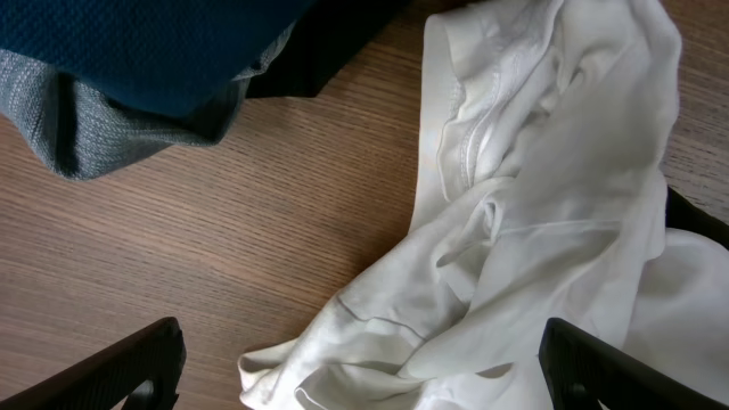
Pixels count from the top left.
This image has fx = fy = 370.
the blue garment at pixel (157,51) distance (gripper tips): 82 millimeters.
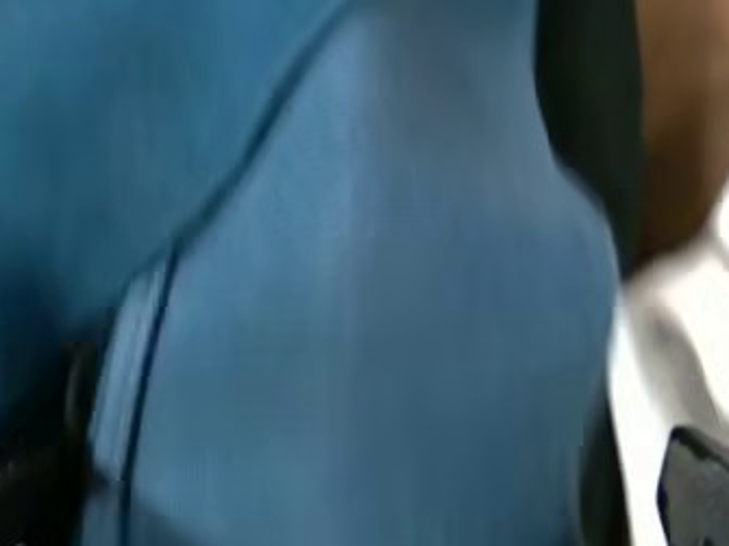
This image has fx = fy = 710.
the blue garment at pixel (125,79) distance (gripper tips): 66 millimeters.
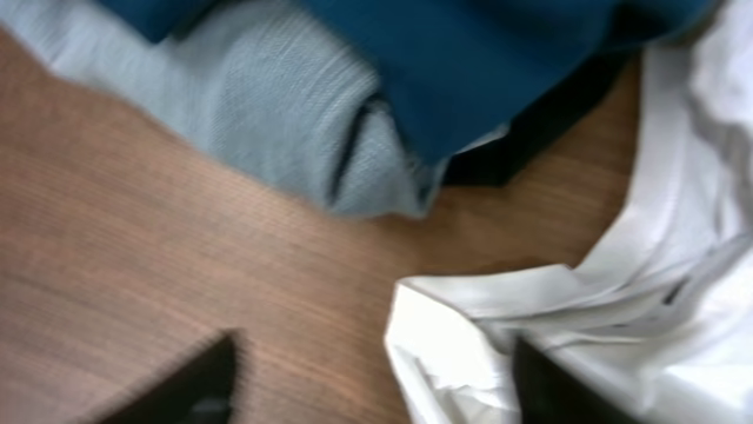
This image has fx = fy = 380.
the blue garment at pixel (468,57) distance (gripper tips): 74 millimeters.
